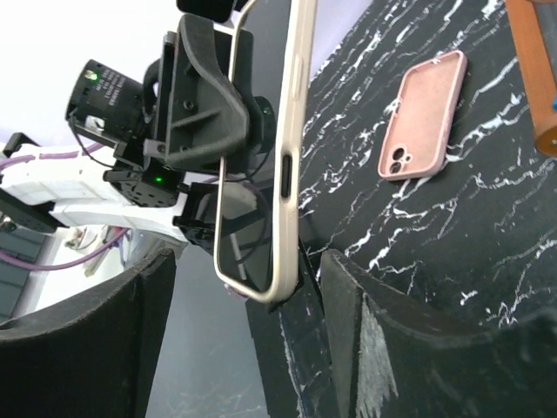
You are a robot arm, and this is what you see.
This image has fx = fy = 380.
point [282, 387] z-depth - 0.424 metres
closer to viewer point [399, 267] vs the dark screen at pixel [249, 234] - the dark screen at pixel [249, 234]
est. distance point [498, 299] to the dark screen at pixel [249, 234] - 0.219 metres
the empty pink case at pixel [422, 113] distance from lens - 0.427 metres
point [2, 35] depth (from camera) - 0.576 metres
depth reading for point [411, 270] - 0.358 metres
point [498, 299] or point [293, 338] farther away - point [293, 338]
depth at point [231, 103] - 0.193 metres
